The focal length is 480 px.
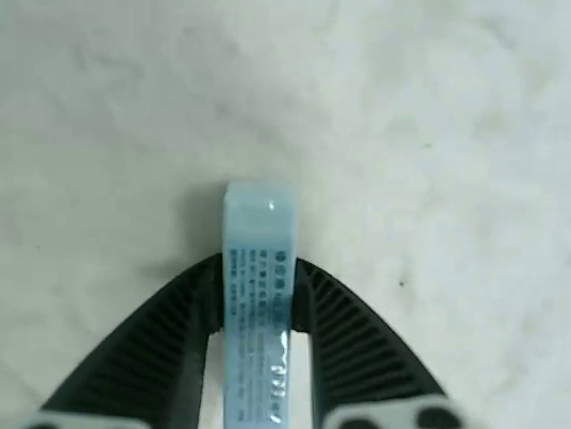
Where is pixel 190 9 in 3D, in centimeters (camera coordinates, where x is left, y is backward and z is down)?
(2.2, -10.9, -4.7)

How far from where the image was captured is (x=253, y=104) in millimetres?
115

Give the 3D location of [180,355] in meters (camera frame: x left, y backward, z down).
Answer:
(0.021, -0.095, 0.028)

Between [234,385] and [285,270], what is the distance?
3.3 cm

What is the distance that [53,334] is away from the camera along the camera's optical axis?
5.01 inches

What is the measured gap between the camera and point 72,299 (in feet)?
0.410

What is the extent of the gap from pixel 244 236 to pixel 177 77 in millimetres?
41

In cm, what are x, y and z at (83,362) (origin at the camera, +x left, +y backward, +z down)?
(3.9, -9.2, 2.8)

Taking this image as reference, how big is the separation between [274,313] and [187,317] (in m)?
0.022

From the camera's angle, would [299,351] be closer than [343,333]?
No

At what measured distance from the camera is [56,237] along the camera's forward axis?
0.121m

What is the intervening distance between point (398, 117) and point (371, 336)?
0.052 meters

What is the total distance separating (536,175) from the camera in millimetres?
121

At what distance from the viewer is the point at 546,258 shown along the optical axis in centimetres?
12.6

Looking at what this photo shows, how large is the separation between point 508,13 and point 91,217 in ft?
0.364

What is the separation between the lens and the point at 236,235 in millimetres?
110

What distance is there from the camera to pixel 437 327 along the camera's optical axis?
13.0 cm

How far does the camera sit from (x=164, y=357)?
0.094 m

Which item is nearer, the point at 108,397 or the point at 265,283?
the point at 108,397

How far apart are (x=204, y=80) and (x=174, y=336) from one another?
59 millimetres

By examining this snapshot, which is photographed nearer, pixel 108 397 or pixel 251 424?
pixel 108 397
